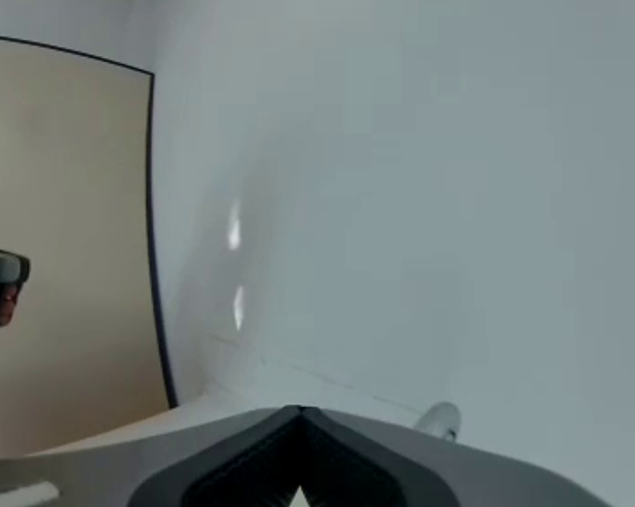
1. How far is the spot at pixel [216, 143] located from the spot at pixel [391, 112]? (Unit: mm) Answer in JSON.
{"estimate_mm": 419}
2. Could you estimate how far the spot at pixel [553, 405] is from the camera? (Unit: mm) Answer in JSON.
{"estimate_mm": 234}
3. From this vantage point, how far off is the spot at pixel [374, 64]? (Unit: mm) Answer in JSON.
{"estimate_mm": 370}
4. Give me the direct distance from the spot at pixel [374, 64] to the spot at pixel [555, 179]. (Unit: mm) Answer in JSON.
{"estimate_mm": 293}
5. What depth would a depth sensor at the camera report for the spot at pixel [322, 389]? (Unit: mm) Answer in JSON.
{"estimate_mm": 429}
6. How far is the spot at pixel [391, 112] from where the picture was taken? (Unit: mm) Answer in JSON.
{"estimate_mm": 359}
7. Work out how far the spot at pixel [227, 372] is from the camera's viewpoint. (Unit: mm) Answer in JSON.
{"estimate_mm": 587}
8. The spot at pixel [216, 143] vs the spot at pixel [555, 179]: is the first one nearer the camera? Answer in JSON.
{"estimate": false}
